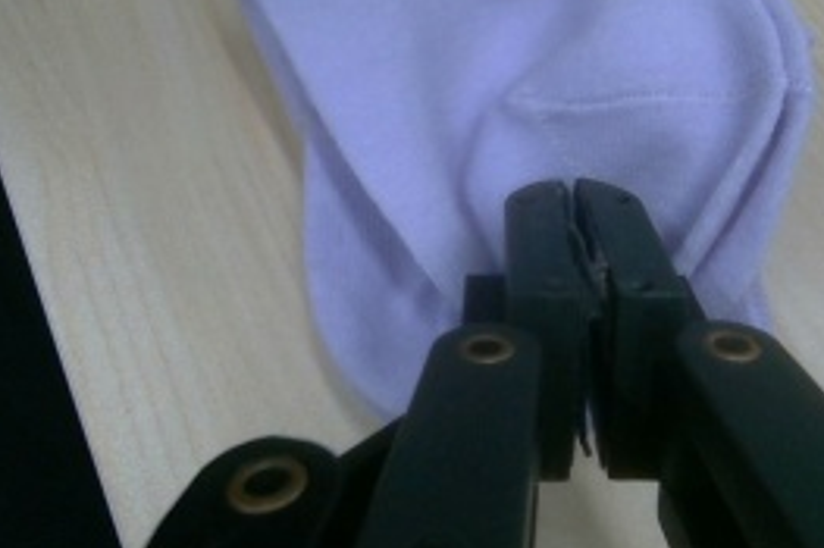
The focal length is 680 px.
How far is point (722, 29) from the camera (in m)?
0.10
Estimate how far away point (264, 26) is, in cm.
10.7
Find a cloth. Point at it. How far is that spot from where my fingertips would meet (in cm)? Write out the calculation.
Where the fingertips would meet: at (557, 230), depth: about 11.2 cm
Cloth: at (505, 45), depth: about 10.4 cm
Ahead = object depth - fingertip depth = 10.4 - 11.2 = -0.8 cm
Right of the fingertips: about -0.8 cm
Down from the fingertips: about -2.9 cm
Distance = sqrt(ahead^2 + right^2 + down^2) = sqrt((-0.8)^2 + (-0.8)^2 + (-2.9)^2) = 3.1 cm
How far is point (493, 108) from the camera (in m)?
0.10
